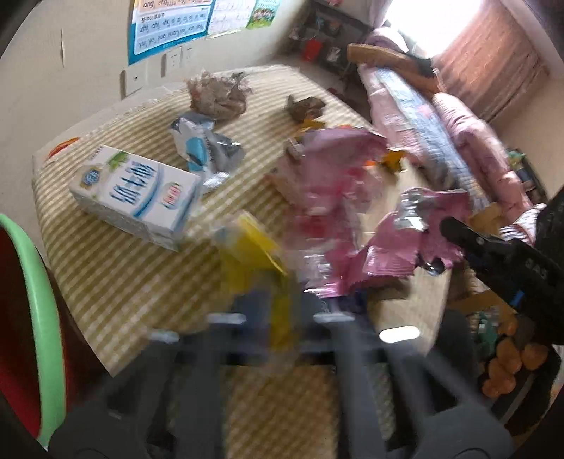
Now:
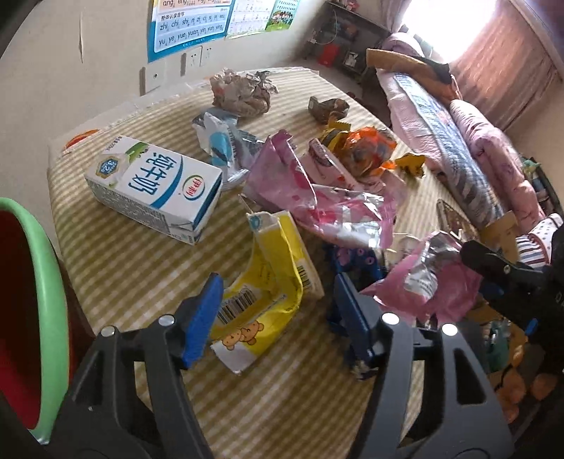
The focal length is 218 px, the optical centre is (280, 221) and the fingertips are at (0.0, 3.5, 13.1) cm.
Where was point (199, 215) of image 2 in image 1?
[177, 222]
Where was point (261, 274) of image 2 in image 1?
[239, 277]
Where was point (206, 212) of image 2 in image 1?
[183, 218]
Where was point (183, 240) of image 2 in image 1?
[163, 246]
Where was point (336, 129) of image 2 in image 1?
[312, 128]
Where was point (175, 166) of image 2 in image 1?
[153, 174]
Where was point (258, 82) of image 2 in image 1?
[233, 85]
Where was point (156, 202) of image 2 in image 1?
[137, 211]
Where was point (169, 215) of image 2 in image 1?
[149, 224]
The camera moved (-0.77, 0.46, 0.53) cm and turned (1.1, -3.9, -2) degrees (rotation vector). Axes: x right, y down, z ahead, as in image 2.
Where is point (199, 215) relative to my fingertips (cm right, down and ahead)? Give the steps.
Same point in image 1: (177, 222)
Lens distortion: small
Without the rotation = (177, 222) rotated by (-1.1, 3.9, 2) degrees = (195, 223)
Shift in y = 223 - 215 = 8 px, too small to triangulate
Estimated depth: about 13.6 cm
Right of the camera: about -5.3 cm
Down from the camera: about -0.4 cm
From the fingertips = (right, down, depth) - fingertips = (-5.3, -0.4, 13.6) - (0.0, 3.5, 13.1) = (-5.3, -3.9, 0.5) cm
Between the fingers? no
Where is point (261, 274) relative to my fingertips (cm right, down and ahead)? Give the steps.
Same point in image 1: (239, 277)
Lens distortion: too large to triangulate
Estimated depth: about 13.4 cm
Right of the camera = (x - centre x) * depth / focal length = (261 - 280) * 13.4 / 218 = -1.2 cm
Down from the camera = (y - centre y) * depth / focal length = (274 - 221) * 13.4 / 218 = 3.3 cm
From the fingertips = (right, down, depth) - fingertips = (-1.2, 3.3, 13.4) - (0.0, 3.5, 13.1) = (-1.2, -0.2, 0.3) cm
Between the fingers? yes
